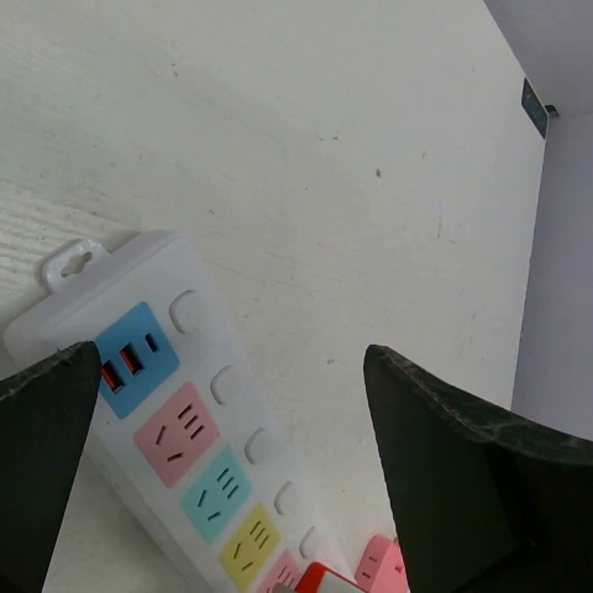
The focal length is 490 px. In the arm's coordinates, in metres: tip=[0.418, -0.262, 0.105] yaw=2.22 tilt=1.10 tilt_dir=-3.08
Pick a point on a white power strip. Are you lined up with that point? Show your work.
White power strip: pixel (187, 441)
Spot straight below the gripper: (133, 340)
Error right in the image ≈ 0.027 m
Error up in the image ≈ -0.046 m
Image right, in the arm's axes = (cos(yaw), sin(yaw)) = (cos(2.22), sin(2.22)) = (-0.605, 0.797)
Image up, in the arm's axes = (-sin(yaw), cos(yaw)) = (-0.797, -0.605)
Move = error right × image right + error up × image up = 0.027 × (-0.605, 0.797) + (-0.046) × (-0.797, -0.605) = (0.020, 0.049) m
New position = tip + move = (0.418, -0.262) + (0.020, 0.049) = (0.438, -0.213) m
Length of the move = √(0.020² + 0.049²) = 0.053 m
Lined up (within 0.02 m)? 0.053 ≥ 0.02, so no
